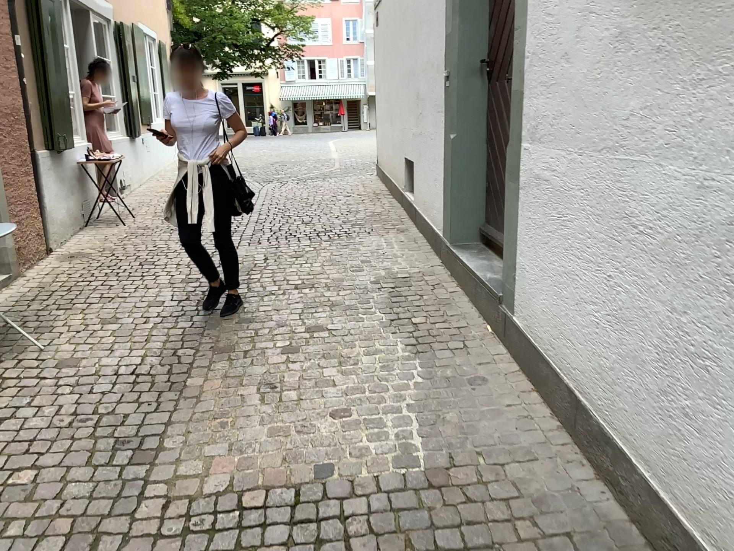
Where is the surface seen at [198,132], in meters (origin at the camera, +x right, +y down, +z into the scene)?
(-0.98, -0.86, 3.67)

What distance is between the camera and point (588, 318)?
223 cm

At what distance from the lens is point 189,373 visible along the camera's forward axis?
3.12 m

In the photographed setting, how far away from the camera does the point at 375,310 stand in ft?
12.6

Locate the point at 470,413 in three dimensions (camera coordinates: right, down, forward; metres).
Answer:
(0.47, 0.59, 2.62)

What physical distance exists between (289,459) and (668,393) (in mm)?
1370

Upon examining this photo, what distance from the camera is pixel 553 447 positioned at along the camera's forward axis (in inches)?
92.6

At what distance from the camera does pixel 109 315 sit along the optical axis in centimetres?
390

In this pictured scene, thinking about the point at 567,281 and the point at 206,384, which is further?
the point at 206,384

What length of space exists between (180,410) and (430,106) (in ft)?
10.8

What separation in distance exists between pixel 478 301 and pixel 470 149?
4.24 ft

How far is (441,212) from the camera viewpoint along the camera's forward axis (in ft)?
16.0

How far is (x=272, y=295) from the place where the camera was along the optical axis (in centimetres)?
417

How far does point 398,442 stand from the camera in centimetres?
244

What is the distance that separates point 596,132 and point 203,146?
7.81 feet

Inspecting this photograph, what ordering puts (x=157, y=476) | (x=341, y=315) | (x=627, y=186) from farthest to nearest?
(x=341, y=315)
(x=157, y=476)
(x=627, y=186)

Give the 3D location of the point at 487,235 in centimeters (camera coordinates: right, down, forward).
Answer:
(90, -29, 433)

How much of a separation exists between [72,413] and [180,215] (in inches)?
56.9

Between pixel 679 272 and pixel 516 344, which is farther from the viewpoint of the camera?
pixel 516 344

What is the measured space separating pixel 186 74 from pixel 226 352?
1.69 meters

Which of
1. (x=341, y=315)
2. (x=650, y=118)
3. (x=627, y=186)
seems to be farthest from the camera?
(x=341, y=315)

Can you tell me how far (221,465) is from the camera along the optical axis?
2361 millimetres

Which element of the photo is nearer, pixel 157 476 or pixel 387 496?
pixel 387 496
